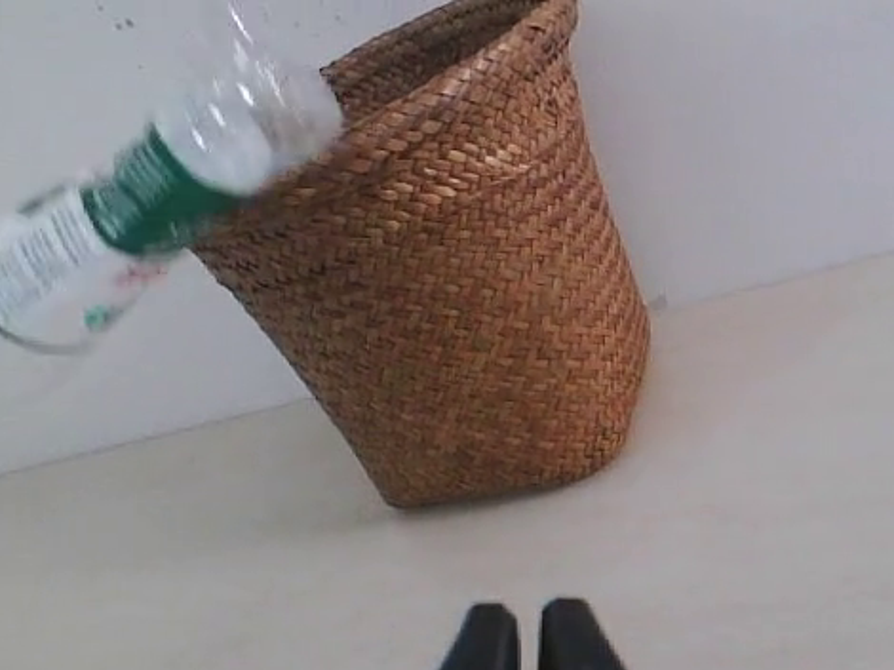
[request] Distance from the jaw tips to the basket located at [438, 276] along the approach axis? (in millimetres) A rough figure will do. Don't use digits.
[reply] three hundred fifty millimetres
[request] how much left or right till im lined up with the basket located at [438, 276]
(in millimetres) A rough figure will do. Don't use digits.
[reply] left forty millimetres
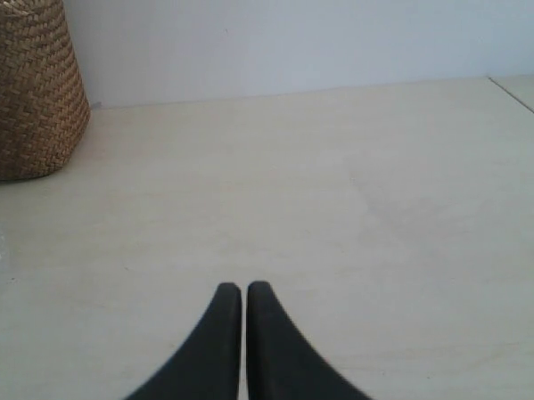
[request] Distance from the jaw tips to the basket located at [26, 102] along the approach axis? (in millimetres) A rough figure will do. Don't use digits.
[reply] three hundred seventy-five millimetres
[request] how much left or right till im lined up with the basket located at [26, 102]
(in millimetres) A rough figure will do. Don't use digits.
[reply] left two hundred twenty-nine millimetres
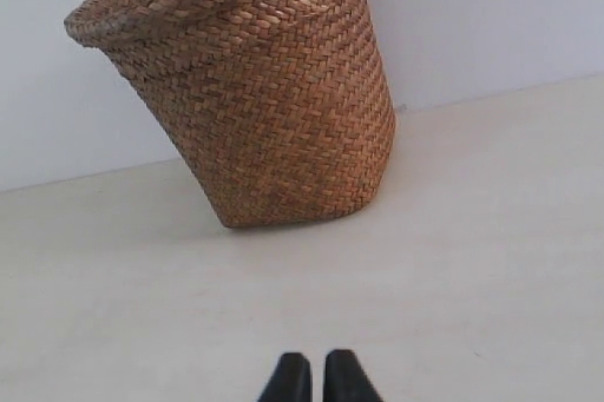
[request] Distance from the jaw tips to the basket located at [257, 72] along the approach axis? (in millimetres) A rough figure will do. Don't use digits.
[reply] three hundred forty-eight millimetres
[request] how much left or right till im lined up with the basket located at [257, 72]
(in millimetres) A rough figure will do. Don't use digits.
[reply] left forty millimetres
